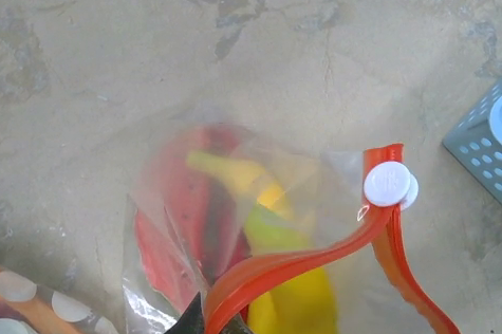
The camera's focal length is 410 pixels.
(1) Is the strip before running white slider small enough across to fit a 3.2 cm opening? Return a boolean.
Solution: true
